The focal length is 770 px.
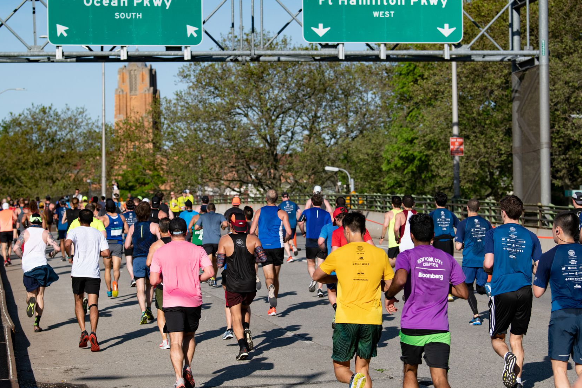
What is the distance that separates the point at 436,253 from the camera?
5.94m

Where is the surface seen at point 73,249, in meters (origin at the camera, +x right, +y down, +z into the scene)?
(-2.92, 0.74, 10.22)

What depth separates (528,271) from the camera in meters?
7.43

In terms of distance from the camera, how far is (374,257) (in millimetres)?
6233

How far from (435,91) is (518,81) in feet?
51.5

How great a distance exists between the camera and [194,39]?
20071 mm

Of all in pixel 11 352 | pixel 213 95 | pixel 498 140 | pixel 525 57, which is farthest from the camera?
pixel 213 95

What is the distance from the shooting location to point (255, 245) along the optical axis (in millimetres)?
9451

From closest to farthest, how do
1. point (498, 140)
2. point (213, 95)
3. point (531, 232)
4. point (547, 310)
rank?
1. point (531, 232)
2. point (547, 310)
3. point (498, 140)
4. point (213, 95)

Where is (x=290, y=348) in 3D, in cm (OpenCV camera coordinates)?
(-1, 195, 971)

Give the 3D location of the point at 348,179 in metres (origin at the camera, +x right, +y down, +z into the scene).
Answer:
(3.84, -0.95, 50.90)

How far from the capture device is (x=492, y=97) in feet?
117

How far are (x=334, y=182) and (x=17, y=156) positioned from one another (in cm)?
3491

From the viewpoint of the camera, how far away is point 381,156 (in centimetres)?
5305

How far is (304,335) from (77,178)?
66.2m

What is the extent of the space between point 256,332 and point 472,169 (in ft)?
88.3

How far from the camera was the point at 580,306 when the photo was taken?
6228mm

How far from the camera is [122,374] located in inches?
332

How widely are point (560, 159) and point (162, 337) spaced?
27.2 m

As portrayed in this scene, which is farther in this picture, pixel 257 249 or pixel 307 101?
pixel 307 101

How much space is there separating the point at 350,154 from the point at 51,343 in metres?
42.6

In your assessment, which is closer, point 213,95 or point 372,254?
point 372,254

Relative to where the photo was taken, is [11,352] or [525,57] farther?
[525,57]
